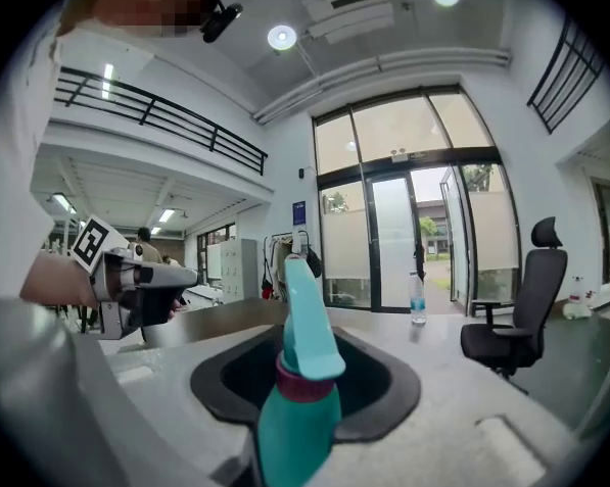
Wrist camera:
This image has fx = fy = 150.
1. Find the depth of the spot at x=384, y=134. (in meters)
Depth: 2.399 m.
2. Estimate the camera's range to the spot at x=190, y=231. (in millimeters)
It's about 5350 mm away.
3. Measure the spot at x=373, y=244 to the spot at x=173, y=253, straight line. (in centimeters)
roughly 683.7 cm
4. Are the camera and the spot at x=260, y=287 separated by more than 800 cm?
Nope.
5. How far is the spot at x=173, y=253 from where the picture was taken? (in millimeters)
Looks like 5034 mm.
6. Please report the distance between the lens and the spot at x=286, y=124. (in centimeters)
Somewhere near 329.0 cm.
